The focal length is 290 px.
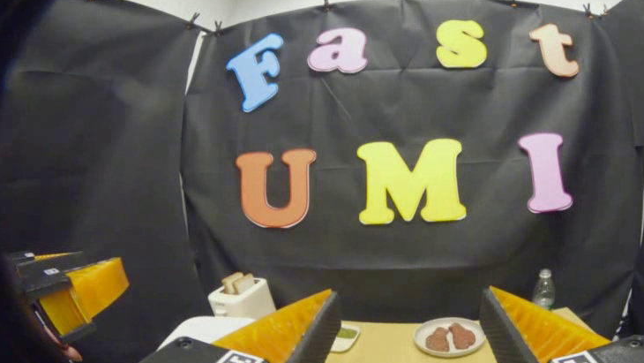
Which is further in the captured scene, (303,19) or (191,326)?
(303,19)

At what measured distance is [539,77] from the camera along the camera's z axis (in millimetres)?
784

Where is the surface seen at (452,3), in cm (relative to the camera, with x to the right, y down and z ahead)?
(49.8, -92.1, 92.9)

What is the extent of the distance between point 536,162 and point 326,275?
0.87 meters

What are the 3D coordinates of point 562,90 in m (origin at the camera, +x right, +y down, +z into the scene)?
(0.891, -0.424, 0.744)

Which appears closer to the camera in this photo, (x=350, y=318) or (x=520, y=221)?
(x=520, y=221)

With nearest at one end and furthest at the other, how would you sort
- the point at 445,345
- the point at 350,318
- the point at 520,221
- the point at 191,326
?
the point at 191,326
the point at 445,345
the point at 520,221
the point at 350,318

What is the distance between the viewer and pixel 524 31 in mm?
823

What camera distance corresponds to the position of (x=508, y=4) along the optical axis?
852mm

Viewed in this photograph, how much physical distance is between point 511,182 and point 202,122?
1167 millimetres

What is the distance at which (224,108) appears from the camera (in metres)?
1.04

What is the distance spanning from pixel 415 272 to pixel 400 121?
0.60 meters

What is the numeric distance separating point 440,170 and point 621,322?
1120 mm

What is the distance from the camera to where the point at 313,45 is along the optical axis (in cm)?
106.5

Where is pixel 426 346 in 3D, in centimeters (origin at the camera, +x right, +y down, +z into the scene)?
(24.3, 50.9, 60.4)

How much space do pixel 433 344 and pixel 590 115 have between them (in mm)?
1094

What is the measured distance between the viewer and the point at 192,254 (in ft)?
3.29

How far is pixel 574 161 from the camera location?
2.285 feet

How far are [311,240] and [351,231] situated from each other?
0.493 ft

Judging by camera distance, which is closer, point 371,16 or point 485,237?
point 485,237

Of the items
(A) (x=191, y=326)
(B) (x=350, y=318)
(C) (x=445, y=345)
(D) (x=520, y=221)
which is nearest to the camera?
(A) (x=191, y=326)

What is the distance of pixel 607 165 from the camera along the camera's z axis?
2.083 feet

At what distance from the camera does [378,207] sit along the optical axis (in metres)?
0.94
